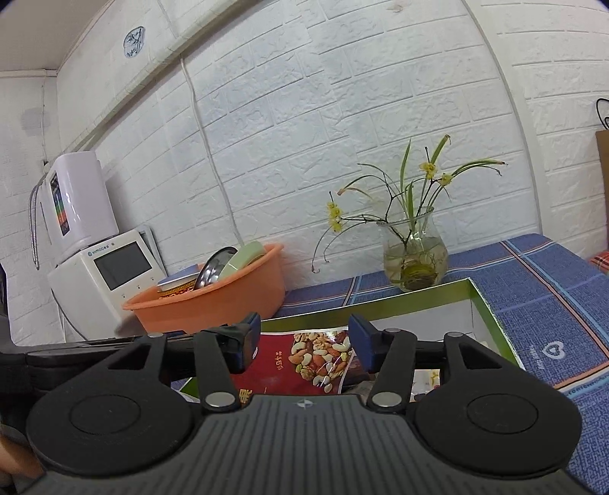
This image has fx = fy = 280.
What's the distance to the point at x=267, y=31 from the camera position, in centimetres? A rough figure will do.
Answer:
49 centimetres
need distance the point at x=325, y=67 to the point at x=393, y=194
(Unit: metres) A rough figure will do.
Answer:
0.29 metres
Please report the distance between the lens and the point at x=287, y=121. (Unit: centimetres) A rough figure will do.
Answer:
55 centimetres
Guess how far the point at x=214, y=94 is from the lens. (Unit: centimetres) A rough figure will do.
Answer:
58 centimetres
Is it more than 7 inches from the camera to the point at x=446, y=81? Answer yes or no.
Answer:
Yes
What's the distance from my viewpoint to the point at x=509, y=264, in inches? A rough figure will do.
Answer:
15 inches
